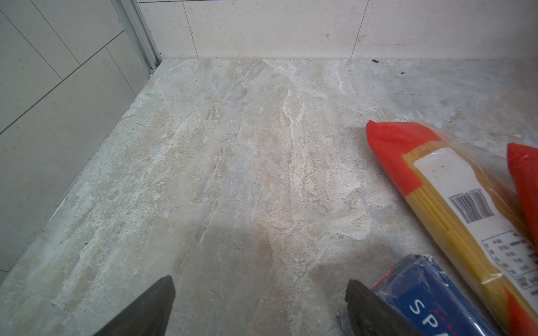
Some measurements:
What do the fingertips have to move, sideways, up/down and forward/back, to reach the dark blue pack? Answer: 9.7 cm right; 2.5 cm down; 1.3 cm forward
